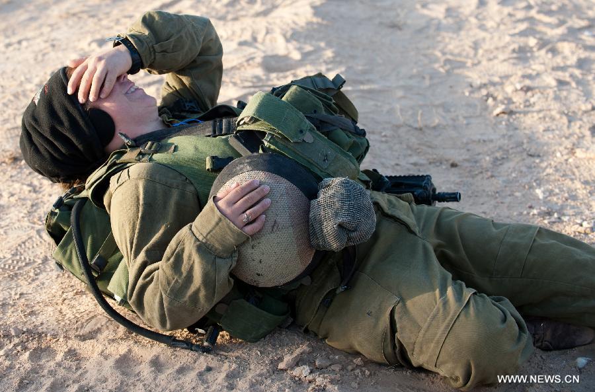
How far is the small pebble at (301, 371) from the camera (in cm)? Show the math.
Edges: (291, 374), (311, 369)
Real size ≈ 8.2 cm
Size in pixels = √((311 − 291)² + (374 − 369)²) = 21 px
Focal length ≈ 610 px
Depth = focal length × real size / size in pixels = 610 × 8.2 / 21 = 238.2 cm
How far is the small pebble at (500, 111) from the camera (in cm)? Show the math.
Edges: (492, 114), (512, 110)
Real size ≈ 17.1 cm
Size in pixels = √((512 − 492)² + (114 − 110)²) = 20 px
Depth = focal length × real size / size in pixels = 610 × 17.1 / 20 = 521.5 cm
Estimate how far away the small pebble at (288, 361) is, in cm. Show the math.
Edges: (277, 366), (300, 357)
Real size ≈ 10.4 cm
Size in pixels = √((300 − 277)² + (366 − 357)²) = 25 px
Depth = focal length × real size / size in pixels = 610 × 10.4 / 25 = 253.8 cm
